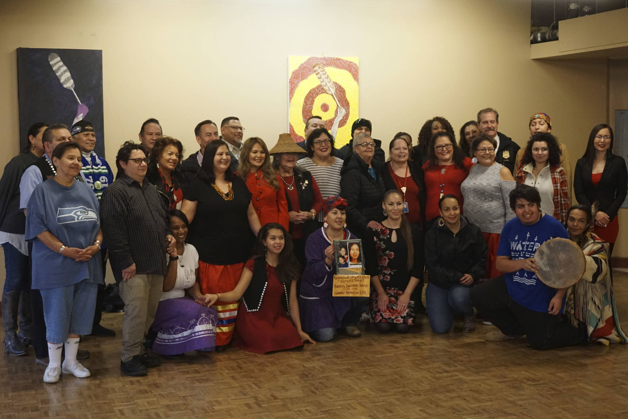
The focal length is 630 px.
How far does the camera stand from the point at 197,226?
4.54 m

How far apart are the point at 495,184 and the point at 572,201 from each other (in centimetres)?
284

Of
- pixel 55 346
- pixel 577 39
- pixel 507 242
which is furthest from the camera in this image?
pixel 577 39

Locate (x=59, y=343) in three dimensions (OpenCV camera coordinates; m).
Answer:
(-1.55, 0.81, 3.83)

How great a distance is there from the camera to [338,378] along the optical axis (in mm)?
3877

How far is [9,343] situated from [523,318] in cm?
369

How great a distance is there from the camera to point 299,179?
501 cm

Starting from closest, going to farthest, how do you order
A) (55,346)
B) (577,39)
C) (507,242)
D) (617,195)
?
(55,346), (507,242), (617,195), (577,39)

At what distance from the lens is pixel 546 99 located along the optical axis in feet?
24.9

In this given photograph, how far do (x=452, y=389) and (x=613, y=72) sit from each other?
5816 mm

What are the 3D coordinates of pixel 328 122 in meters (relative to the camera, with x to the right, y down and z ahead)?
(0.16, -0.94, 6.76)

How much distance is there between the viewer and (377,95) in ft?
22.8

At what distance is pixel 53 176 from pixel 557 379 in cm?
330

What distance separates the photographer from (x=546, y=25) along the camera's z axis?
7.40 m

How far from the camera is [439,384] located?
3.75m

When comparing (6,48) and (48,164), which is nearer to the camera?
(48,164)

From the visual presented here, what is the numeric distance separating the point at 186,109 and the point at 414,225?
2714mm

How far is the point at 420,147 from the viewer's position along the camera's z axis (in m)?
6.00

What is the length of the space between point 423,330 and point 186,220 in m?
2.10

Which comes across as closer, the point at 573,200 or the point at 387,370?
the point at 387,370

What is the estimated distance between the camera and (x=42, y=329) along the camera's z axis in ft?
13.5

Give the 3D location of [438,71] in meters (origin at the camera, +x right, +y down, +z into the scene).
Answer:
(1.42, -1.57, 7.16)
